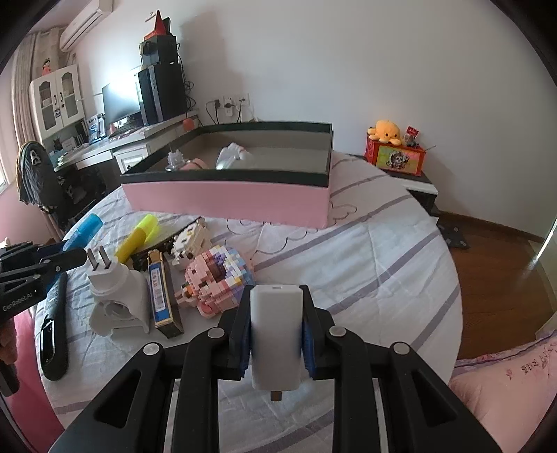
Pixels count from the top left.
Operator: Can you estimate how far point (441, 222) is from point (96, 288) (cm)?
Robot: Best guess: 179.2 cm.
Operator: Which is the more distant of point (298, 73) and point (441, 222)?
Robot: I think point (441, 222).
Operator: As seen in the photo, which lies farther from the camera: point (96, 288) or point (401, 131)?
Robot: Point (401, 131) lies farther out.
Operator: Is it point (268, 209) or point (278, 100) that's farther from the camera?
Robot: point (278, 100)
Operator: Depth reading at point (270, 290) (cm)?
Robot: Roughly 8.5 cm.
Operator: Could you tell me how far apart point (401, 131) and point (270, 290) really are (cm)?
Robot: My estimate is 139.1 cm.
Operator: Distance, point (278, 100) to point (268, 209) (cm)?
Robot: That's roughly 117.6 cm.
